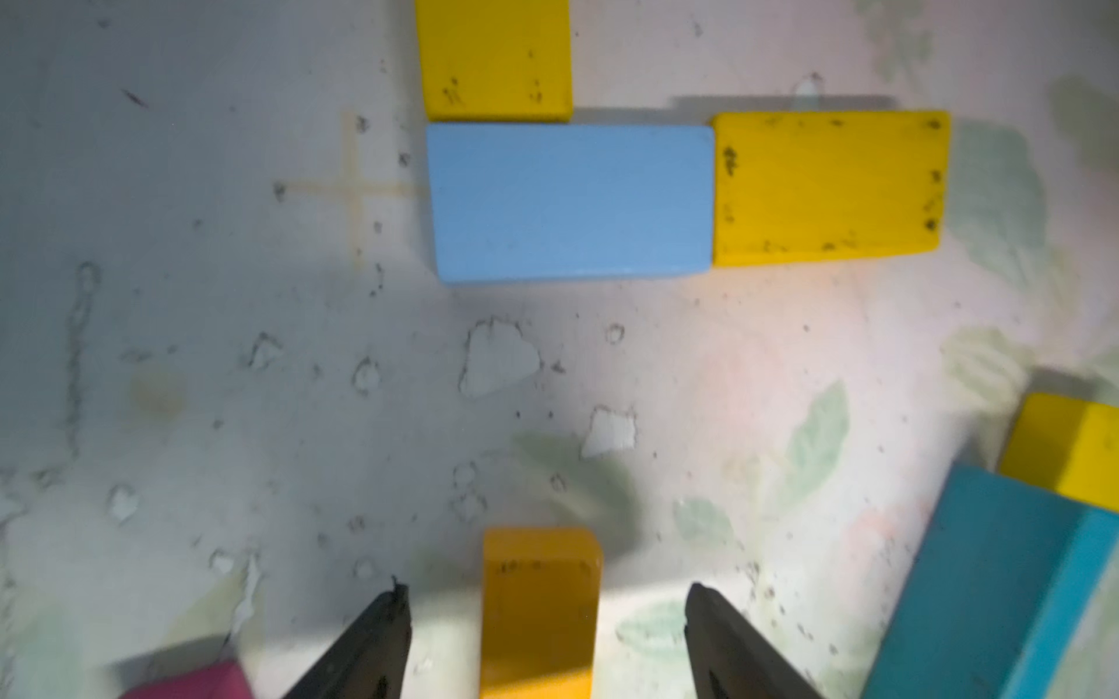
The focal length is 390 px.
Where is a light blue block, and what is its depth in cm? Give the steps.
Position in the image: (553, 200)
Endpoints: (432, 203), (713, 203)
Size in pixels = 713 − 432 = 281 px
Physical size ≈ 5.8 cm
Distance from the camera = focal length × physical size ÷ size in pixels = 390 × 5.8 ÷ 281 = 8.0 cm
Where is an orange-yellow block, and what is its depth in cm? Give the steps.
Position in the image: (542, 578)
Endpoints: (483, 612), (596, 615)
Size in pixels = √((596 − 483)² + (615 − 612)²) = 113 px
Physical size ≈ 2.7 cm
Distance from the camera = focal length × physical size ÷ size in pixels = 390 × 2.7 ÷ 113 = 9.3 cm
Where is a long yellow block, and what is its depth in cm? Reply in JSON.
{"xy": [829, 183], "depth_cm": 8.7}
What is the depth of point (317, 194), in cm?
8.6
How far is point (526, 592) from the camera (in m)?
0.091
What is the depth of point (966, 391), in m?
0.118
